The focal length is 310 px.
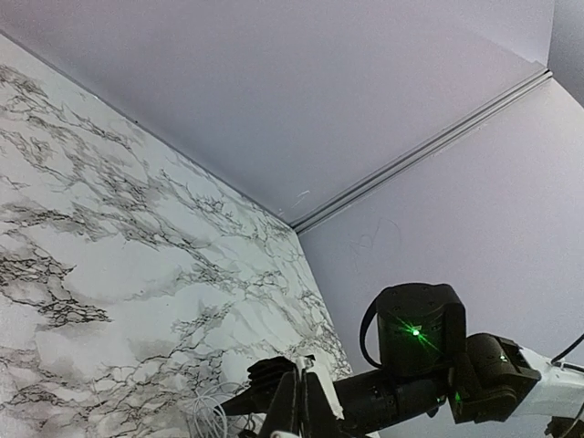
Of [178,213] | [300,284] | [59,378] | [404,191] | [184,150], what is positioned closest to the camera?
[59,378]

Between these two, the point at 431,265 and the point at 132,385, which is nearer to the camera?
the point at 132,385

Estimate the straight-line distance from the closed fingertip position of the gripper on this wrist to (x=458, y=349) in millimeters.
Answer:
178

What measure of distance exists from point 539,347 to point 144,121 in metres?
0.91

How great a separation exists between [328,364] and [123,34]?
656mm

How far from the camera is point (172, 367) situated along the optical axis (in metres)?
0.26

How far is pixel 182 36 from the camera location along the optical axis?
36.4cm

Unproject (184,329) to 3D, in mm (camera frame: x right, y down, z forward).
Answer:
(-122, 113, 306)

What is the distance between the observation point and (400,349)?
209 millimetres

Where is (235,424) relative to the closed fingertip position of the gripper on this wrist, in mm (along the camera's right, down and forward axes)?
(-67, 161, 187)

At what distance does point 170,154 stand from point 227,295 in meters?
0.25

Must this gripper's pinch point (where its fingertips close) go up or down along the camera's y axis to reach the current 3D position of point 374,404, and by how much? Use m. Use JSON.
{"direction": "down", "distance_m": 0.092}

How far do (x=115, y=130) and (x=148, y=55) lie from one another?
12.0cm

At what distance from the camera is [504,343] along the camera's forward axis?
0.24 meters

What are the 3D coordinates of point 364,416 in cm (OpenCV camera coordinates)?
(5.4, 15.5, 21.2)

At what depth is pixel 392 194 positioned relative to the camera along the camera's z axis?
80.3 centimetres

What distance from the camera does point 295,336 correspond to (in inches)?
20.18

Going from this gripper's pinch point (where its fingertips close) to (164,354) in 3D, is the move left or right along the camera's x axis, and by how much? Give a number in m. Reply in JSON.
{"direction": "left", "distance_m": 0.129}

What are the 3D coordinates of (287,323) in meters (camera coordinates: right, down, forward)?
(-0.017, 0.170, 0.516)

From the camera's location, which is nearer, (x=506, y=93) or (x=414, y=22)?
(x=414, y=22)

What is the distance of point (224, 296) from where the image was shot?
1.319ft

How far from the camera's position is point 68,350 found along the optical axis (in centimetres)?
17.7

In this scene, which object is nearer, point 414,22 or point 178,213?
point 178,213

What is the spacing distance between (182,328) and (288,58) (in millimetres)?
429

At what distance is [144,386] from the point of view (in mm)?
220

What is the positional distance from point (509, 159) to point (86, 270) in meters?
0.90

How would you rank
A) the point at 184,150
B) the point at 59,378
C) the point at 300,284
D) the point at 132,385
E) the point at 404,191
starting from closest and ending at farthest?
the point at 59,378 < the point at 132,385 < the point at 184,150 < the point at 300,284 < the point at 404,191
